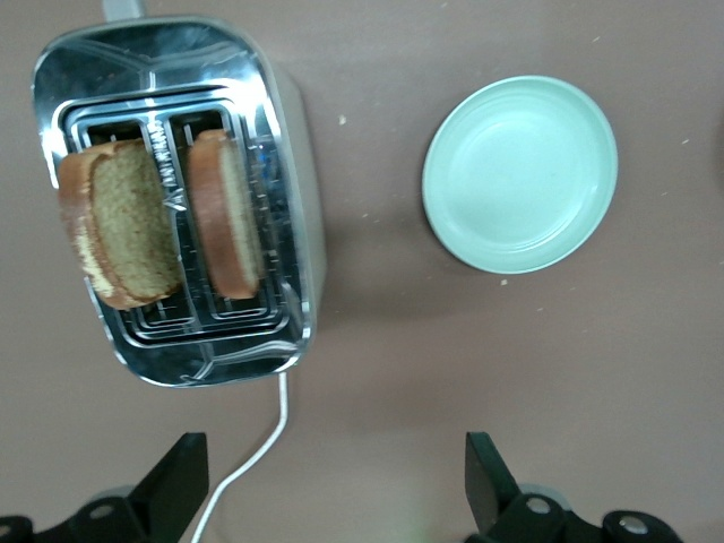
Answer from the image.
(1) For the pale green plate at column 522, row 164 to be kept by the crop, which half of the frame should be trimmed off, left or right?
Solution: left
(2) If this image loads line by line from the bottom up, which of the bread slice at column 114, row 215 or the toaster at column 154, row 79 appears on screen first?
Solution: the bread slice
(3) Scanning this photo from bottom to top, which do you reach first, the bread slice at column 114, row 215 or the toaster at column 154, row 79?
Solution: the bread slice
